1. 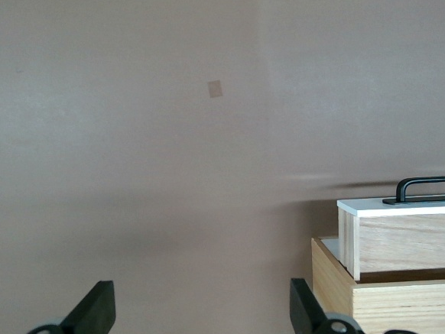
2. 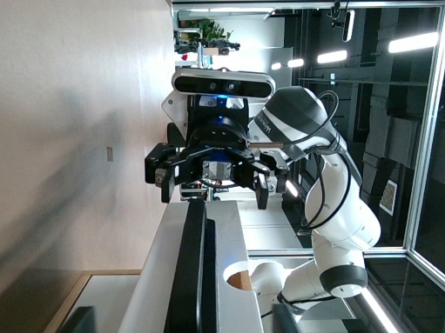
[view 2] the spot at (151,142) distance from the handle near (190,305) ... 805 mm
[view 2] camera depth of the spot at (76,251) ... 389 mm
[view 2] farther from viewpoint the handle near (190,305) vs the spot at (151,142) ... the spot at (151,142)
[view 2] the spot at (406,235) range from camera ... 1819 mm
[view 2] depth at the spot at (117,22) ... 600 mm
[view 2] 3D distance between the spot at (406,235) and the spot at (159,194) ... 1446 mm
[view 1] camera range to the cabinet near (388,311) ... 375 mm
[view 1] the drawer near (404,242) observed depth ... 416 mm
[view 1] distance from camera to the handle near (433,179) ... 408 mm
